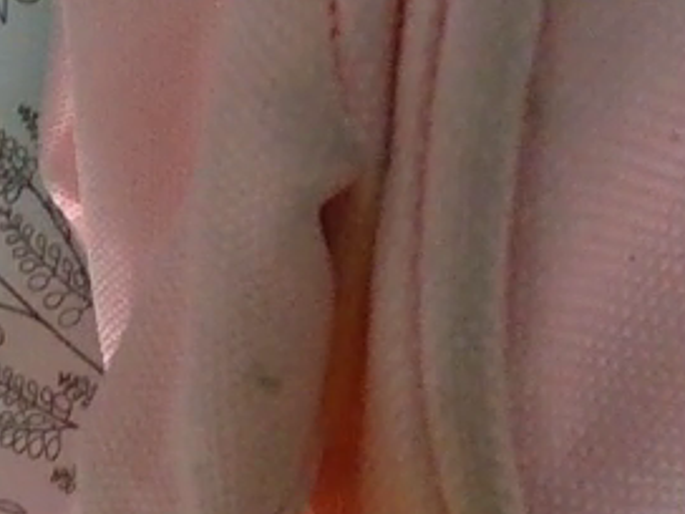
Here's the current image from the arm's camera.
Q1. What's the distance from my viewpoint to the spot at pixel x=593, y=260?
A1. Looks like 3.5 inches.

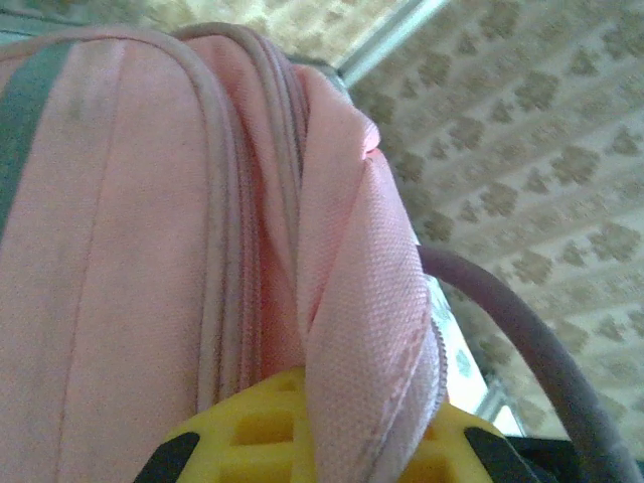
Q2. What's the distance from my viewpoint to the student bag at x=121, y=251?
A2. Looks like 4.1 inches.

